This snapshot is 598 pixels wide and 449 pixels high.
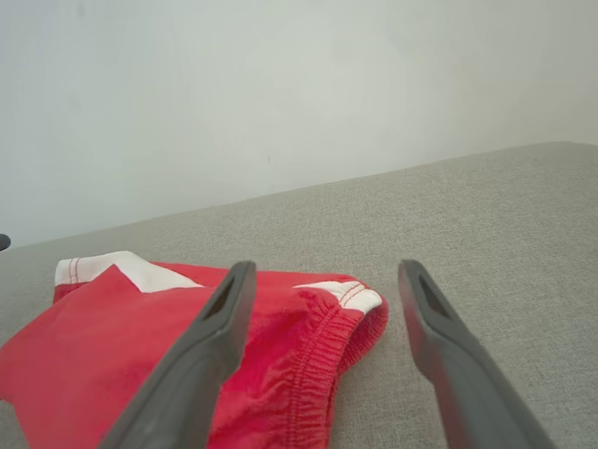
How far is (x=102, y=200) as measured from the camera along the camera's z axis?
2.035ft

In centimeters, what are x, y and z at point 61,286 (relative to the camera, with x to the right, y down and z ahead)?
(-18.8, 5.0, 30.0)

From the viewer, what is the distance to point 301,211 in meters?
0.366

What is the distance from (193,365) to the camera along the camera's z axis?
0.242 feet

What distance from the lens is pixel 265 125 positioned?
0.540 metres

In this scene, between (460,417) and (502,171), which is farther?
(502,171)

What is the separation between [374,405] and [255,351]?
73 mm

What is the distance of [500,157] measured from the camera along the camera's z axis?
1.258ft

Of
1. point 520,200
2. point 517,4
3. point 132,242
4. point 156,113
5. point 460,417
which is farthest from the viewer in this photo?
point 156,113

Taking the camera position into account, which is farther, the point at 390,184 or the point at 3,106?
the point at 3,106

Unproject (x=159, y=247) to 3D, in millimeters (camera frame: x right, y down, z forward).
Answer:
(-136, 23, 366)

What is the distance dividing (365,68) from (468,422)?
50.1 cm

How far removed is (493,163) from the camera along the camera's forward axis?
14.62 inches

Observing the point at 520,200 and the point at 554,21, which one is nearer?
the point at 520,200

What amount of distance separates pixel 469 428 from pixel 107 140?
24.45 inches

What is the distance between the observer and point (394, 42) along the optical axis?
0.471 meters

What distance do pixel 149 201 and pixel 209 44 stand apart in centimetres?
27.0

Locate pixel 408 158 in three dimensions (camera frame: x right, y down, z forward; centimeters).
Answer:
(17.0, -10.3, 54.8)

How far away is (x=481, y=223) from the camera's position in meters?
0.278

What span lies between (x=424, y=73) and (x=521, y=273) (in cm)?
35.9

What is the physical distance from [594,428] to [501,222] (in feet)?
0.544

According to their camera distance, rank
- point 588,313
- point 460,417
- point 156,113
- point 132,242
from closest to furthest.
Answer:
point 460,417
point 588,313
point 132,242
point 156,113

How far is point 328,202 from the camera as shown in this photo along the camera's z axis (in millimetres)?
373
